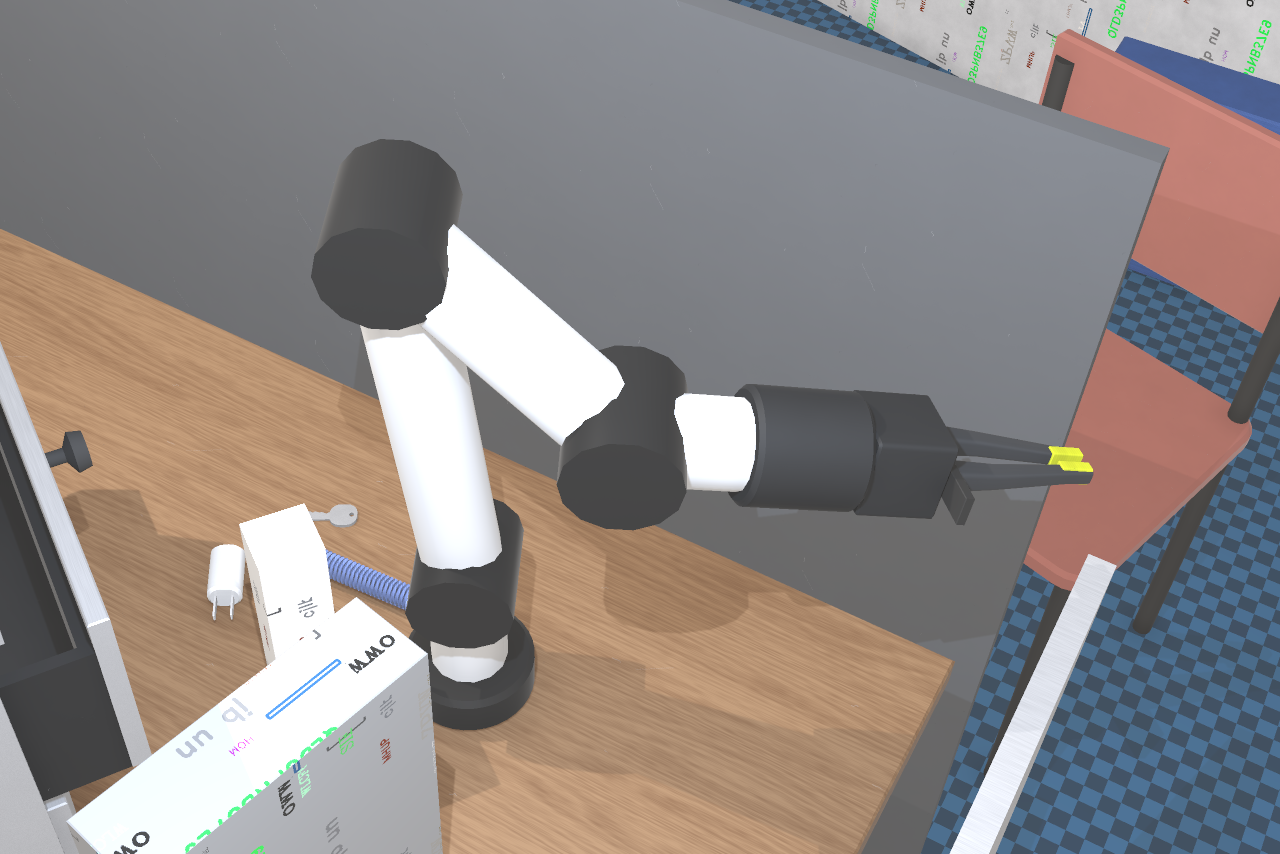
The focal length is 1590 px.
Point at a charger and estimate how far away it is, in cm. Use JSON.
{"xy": [226, 577], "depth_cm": 120.5}
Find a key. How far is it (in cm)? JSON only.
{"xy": [337, 515], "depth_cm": 128.2}
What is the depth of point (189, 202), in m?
1.563
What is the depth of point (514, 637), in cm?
116.7
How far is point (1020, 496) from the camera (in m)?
1.259
